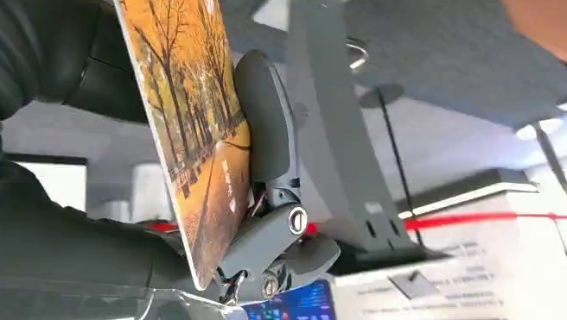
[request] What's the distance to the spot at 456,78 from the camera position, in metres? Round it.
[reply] 2.31 metres.
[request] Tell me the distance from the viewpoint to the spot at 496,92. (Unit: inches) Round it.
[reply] 103 inches.
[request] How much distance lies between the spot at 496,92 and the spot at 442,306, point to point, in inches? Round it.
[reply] 123 inches.
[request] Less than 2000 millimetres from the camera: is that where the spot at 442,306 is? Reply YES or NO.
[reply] NO.
